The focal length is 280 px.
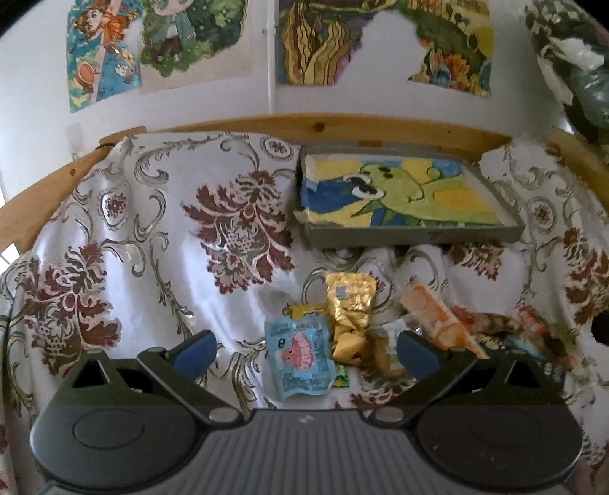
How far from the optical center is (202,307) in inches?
10.70

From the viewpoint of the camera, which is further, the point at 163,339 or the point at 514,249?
the point at 514,249

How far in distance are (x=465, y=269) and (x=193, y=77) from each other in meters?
0.639

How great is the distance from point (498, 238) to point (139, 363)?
0.460m

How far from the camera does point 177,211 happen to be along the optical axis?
1.038ft

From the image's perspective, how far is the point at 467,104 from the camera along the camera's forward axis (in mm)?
532

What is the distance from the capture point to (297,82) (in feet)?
1.674

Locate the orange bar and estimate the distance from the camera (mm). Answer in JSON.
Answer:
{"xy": [438, 324], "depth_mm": 274}

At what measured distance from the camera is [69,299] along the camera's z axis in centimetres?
21.4

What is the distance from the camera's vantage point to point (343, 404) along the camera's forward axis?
9.81 inches

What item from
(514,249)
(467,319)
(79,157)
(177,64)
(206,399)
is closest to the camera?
(206,399)

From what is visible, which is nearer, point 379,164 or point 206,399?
point 206,399

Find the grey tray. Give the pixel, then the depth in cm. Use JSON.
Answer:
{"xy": [411, 234], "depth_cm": 35.3}

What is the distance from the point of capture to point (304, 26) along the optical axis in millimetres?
435

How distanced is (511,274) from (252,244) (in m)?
0.376

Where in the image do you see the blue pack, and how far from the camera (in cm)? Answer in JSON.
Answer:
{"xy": [301, 356], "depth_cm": 26.7}

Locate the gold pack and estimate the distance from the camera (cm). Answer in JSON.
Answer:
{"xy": [350, 305], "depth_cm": 29.5}

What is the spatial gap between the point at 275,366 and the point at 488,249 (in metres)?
0.342

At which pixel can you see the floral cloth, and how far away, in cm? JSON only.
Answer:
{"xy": [152, 244], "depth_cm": 28.8}

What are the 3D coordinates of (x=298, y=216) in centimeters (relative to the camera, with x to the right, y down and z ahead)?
(-1.1, -5.9, 34.4)

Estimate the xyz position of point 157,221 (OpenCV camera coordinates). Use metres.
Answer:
(-0.176, -0.051, 0.297)

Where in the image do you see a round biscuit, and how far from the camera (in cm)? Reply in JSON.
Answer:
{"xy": [385, 352], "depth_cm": 26.5}

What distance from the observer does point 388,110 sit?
0.552 m
